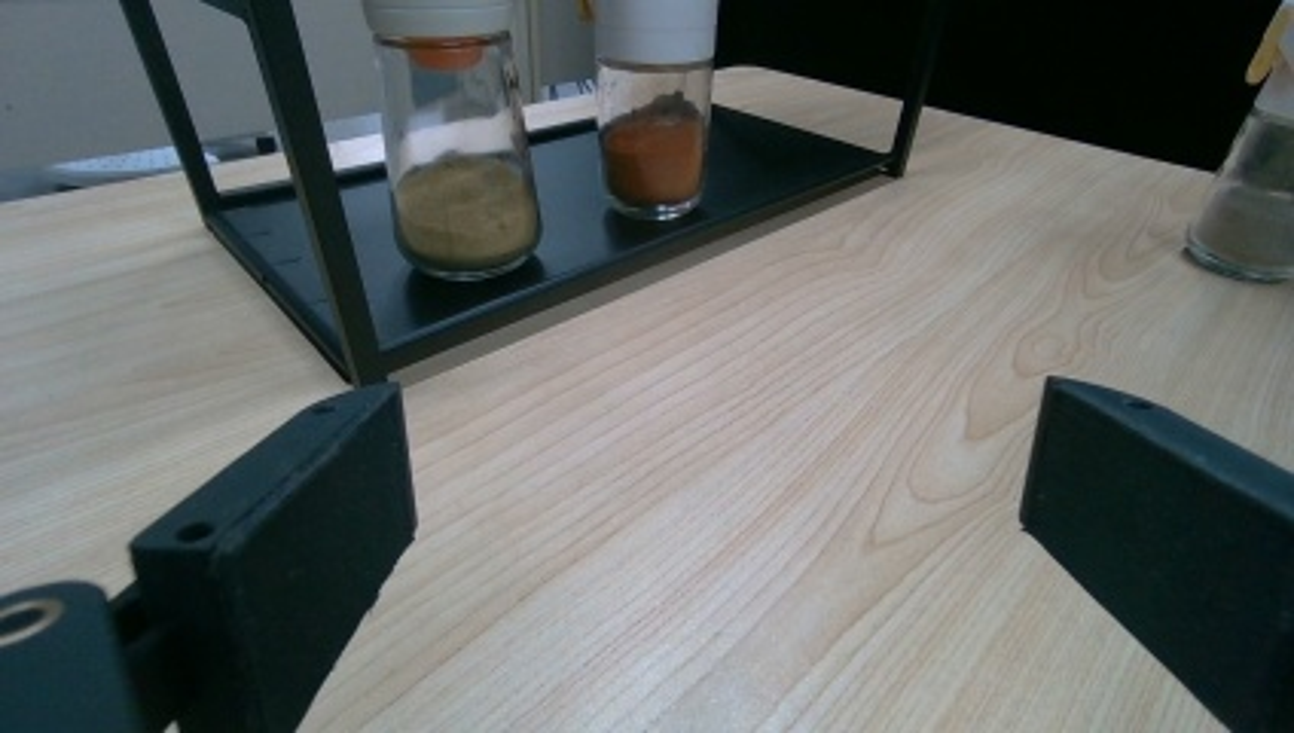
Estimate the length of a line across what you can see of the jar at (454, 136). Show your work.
Physical size ≈ 6.0 cm
Endpoints: (387, 145), (523, 127)
Apparent size = sqrt((523 - 387)^2 + (145 - 127)^2) = 137 px
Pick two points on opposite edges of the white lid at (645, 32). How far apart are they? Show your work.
Physical size ≈ 6.1 cm
Endpoints: (596, 32), (712, 32)
Apparent size = 712 - 596 = 116 px
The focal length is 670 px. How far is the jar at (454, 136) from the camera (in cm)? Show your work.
Distance from the camera = focal length * physical size / apparent size = 670 * 6.0 / 137 = 29.3 cm
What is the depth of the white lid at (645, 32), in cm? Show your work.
Distance from the camera = focal length * physical size / apparent size = 670 * 6.1 / 116 = 35.2 cm
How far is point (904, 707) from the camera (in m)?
0.17
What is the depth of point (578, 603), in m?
0.19
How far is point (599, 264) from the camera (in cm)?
32.9
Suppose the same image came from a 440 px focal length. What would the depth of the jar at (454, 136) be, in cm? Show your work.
Distance from the camera = focal length * physical size / apparent size = 440 * 6.0 / 137 = 19.3 cm
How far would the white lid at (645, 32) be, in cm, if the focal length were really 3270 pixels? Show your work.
Distance from the camera = focal length * physical size / apparent size = 3270 * 6.1 / 116 = 172.0 cm
